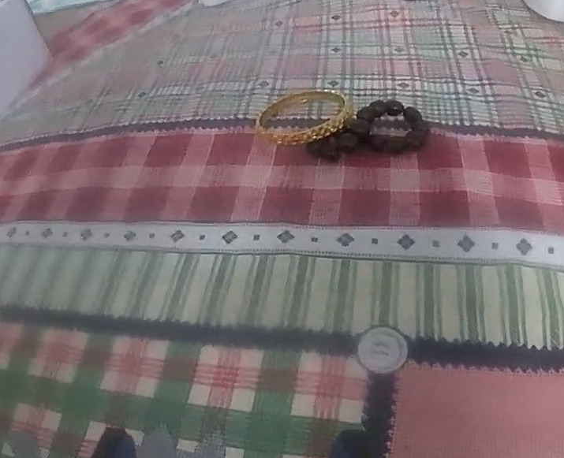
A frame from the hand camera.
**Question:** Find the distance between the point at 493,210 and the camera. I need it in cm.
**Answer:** 25.9 centimetres

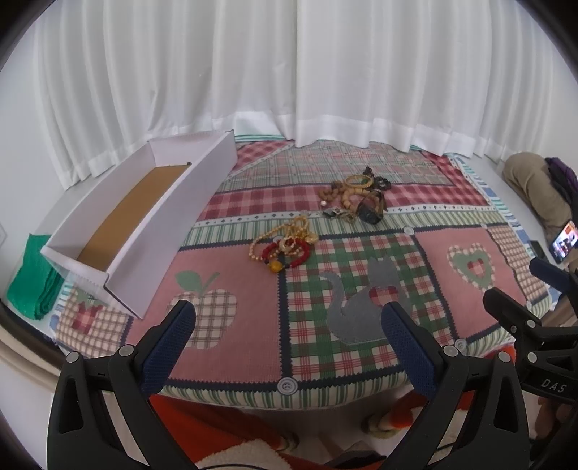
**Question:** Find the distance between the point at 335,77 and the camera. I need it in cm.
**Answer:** 52.1 centimetres

